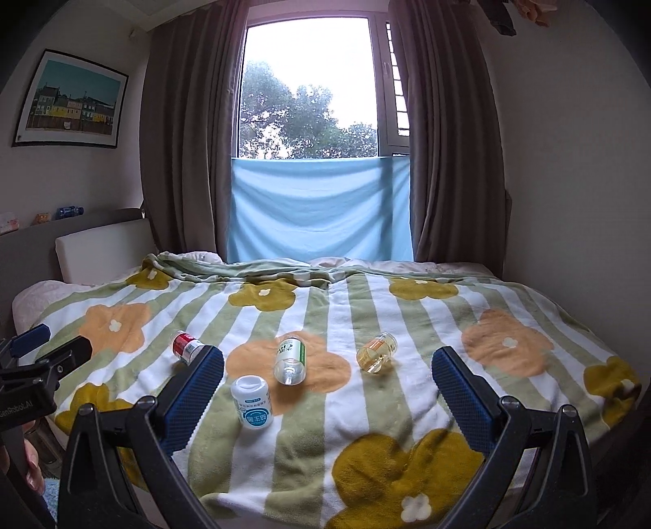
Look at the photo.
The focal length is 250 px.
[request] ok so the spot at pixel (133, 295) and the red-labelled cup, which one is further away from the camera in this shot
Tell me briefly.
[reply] My answer is the spot at pixel (133, 295).
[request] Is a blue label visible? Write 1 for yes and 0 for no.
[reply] 1
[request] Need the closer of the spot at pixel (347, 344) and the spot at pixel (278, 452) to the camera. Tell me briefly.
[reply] The spot at pixel (278, 452), I think.
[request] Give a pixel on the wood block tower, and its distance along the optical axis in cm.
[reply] The camera can't see the wood block tower from here.
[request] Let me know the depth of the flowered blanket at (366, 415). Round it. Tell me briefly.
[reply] Looks like 34 cm.
